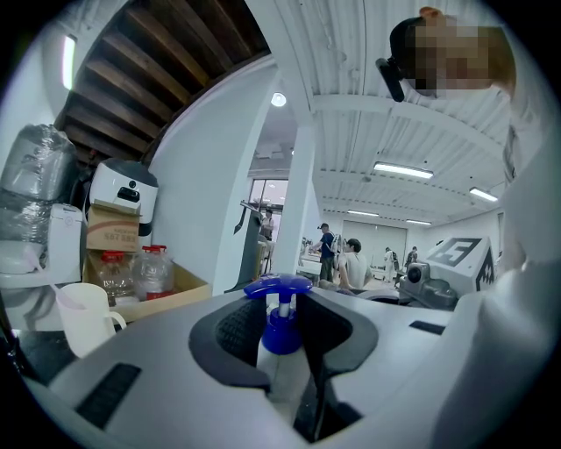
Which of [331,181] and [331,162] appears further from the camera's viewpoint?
[331,181]

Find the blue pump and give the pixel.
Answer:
(279,308)

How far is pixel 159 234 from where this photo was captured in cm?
87.1

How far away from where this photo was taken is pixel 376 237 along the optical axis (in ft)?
12.09

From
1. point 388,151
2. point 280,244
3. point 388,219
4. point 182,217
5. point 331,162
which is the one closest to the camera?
point 182,217

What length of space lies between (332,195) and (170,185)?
4.09 metres

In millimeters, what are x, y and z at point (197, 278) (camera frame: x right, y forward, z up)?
(-466, 644, -308)

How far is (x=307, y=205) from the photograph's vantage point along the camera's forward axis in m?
1.50

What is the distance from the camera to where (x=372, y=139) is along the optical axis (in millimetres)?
1713

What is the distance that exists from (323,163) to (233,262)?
2.76 metres

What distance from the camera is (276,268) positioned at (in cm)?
138.7

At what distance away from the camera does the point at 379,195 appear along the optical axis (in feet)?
10.96

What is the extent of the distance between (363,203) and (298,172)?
3368 mm

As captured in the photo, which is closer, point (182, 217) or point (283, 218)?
point (182, 217)

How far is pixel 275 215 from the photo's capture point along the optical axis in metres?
4.40

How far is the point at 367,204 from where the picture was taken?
12.394 ft

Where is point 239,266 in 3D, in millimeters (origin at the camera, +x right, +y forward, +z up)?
(-377, 1162, -393)

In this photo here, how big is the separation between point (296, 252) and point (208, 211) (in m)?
0.96
